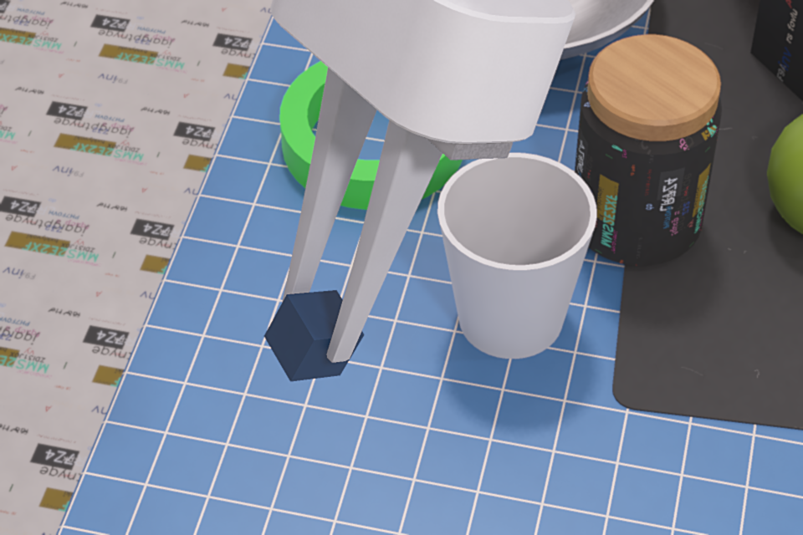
I need the depth offset of the cup at (514, 231) relative to the block at (306, 334), please. Roughly is fine. Tell me briefly.
Answer:
It's 15 inches farther away.
Which is closest to the camera between the jar at (648, 146) and the surface at (414, 81)? Tell me briefly.
Answer:
The closer one is the surface at (414, 81).
Is the gap between the camera and the surface at (6, 128) smaller than 140 inches?
Answer:
Yes
If I'm looking through this camera, how far away is the surface at (294, 154)? Roughly is fine. Tell me briefly.
Answer:
Roughly 41 inches.
What's the depth to the surface at (222, 248)? Roughly is fine. Tell me briefly.
Answer:
It's roughly 41 inches from the lens.
